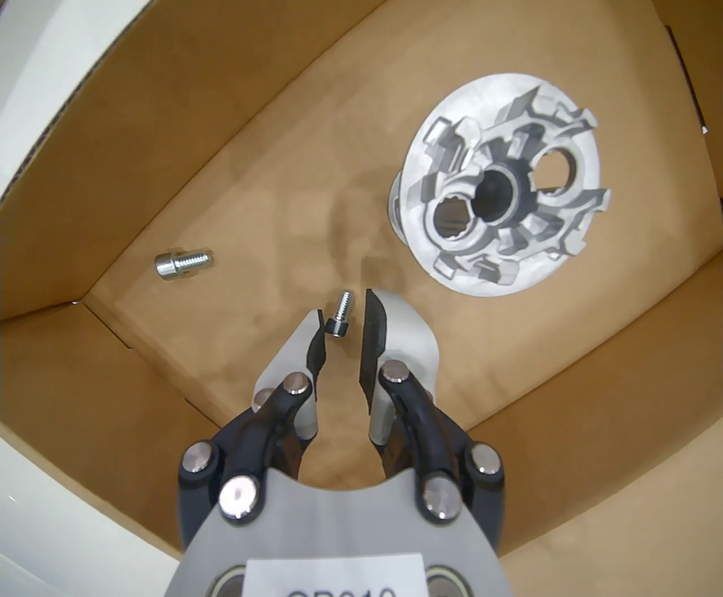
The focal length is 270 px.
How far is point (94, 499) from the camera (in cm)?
9.2
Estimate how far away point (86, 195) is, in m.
0.078
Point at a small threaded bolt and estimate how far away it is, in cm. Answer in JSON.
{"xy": [171, 266], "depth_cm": 12.1}
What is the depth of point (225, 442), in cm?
7.3
